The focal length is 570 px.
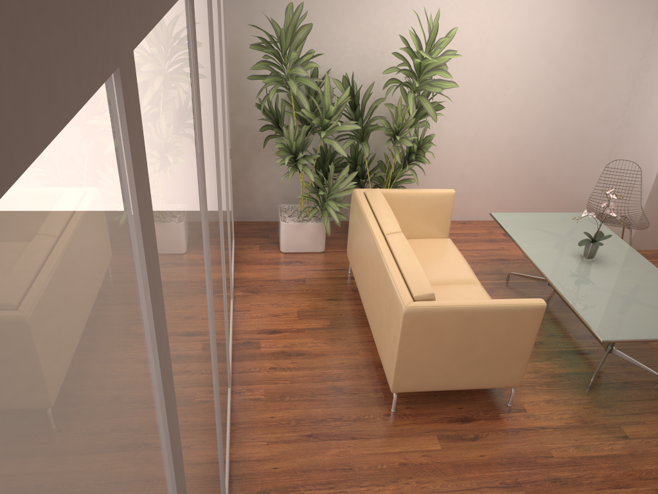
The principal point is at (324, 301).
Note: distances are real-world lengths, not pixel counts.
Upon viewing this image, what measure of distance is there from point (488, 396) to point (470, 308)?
848 mm

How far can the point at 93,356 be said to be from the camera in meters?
0.52

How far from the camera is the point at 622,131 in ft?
19.0

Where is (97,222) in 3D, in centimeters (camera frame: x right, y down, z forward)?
(-22, -8, 54)

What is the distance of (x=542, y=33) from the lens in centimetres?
520

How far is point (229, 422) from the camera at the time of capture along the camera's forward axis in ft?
10.8

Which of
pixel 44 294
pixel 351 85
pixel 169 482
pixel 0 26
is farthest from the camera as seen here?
pixel 351 85

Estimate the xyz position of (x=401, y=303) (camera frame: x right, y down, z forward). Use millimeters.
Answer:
(437, 10, 3241)

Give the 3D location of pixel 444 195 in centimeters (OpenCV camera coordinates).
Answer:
(100, -88, 470)

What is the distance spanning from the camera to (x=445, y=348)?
337 cm

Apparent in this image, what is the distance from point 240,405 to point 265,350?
1.92 ft

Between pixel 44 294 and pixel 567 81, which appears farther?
pixel 567 81

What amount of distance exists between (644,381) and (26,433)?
4.42m

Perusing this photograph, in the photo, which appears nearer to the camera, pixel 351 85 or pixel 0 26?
pixel 0 26

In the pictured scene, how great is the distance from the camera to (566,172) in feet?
19.7

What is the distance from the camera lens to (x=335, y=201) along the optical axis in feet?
17.1

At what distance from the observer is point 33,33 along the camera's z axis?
369mm

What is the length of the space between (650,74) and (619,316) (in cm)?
306

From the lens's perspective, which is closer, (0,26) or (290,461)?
(0,26)

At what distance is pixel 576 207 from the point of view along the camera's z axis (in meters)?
6.24

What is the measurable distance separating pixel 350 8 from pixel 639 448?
4.08 m

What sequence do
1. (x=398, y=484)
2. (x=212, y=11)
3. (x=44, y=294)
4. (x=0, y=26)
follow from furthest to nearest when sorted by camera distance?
1. (x=398, y=484)
2. (x=212, y=11)
3. (x=44, y=294)
4. (x=0, y=26)

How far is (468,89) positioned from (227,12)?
232 centimetres
